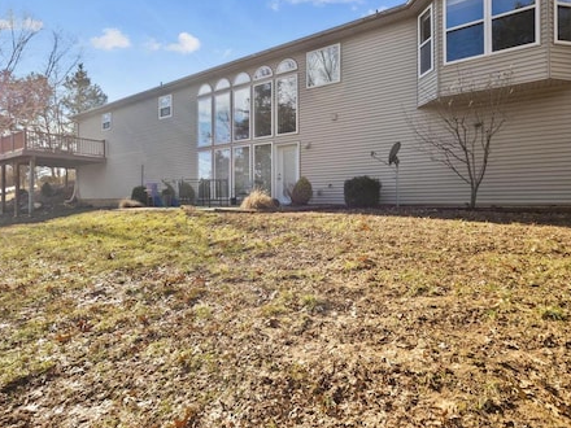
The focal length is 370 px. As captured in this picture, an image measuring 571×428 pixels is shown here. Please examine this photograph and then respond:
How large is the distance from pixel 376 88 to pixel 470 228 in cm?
652

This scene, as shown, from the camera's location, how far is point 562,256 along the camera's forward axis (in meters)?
4.33

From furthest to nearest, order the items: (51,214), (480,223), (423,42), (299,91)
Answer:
(51,214) → (299,91) → (423,42) → (480,223)

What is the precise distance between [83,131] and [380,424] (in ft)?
79.2

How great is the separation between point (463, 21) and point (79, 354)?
33.7 feet

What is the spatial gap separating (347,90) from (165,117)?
31.1ft

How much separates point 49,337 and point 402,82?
10.3 m

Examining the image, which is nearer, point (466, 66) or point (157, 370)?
point (157, 370)

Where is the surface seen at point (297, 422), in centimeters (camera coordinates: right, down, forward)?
(8, 127, 225)

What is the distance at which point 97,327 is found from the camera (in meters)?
3.92

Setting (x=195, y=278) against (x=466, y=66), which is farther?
(x=466, y=66)

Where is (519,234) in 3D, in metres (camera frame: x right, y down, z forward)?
(3.46, 0.30, 5.45)

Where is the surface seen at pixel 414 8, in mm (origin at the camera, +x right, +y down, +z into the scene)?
(3497, -5542, 10181)

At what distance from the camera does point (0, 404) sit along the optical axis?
2896 millimetres

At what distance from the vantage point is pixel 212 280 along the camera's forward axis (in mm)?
4857

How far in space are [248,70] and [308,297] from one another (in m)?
12.4

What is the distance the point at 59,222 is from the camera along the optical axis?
456 inches

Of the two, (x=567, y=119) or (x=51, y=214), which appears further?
(x=51, y=214)

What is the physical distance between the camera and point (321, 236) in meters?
6.33

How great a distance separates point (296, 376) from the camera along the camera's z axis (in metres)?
2.67

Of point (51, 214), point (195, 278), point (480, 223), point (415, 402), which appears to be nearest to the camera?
point (415, 402)

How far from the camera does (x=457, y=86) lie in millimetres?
9075

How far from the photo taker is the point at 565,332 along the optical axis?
273 centimetres
